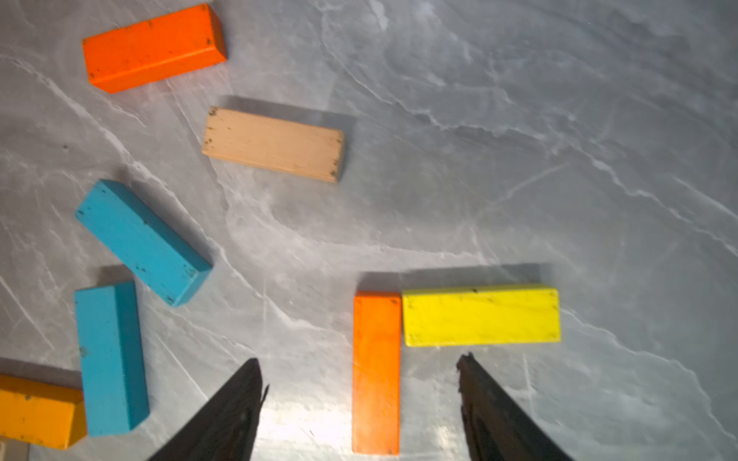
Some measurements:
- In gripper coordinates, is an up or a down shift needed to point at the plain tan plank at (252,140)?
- up
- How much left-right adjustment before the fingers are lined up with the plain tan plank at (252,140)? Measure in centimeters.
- 7.2 centimeters to the left
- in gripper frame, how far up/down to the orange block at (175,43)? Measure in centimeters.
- 11.2 centimeters up
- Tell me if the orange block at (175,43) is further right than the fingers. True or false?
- false
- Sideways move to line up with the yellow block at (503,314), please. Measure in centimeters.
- 8.3 centimeters to the right
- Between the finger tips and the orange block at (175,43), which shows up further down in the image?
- the finger tips
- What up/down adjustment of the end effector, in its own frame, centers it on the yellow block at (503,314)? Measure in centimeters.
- 2.4 centimeters down
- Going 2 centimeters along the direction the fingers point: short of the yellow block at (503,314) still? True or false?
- true
